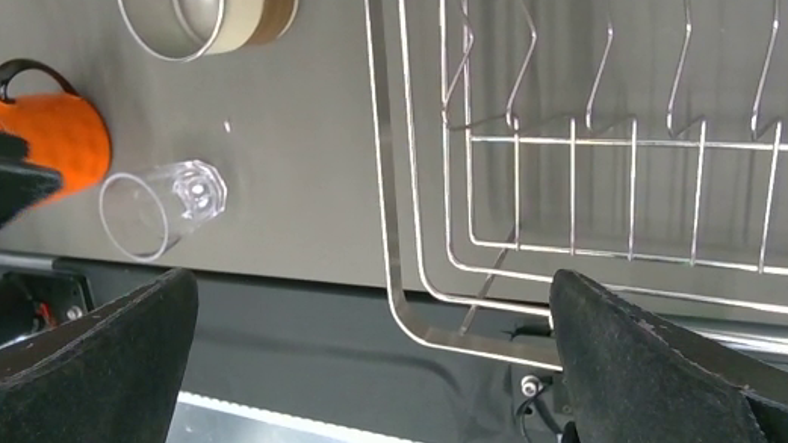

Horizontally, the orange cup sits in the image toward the left.
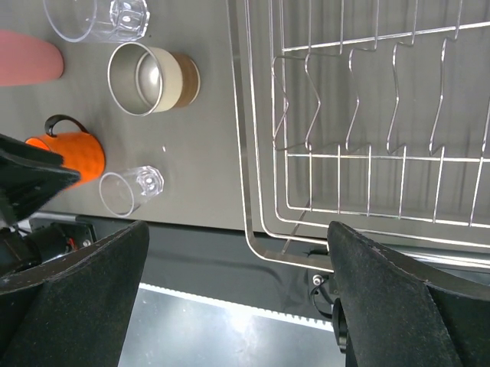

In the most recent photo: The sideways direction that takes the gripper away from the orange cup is right.
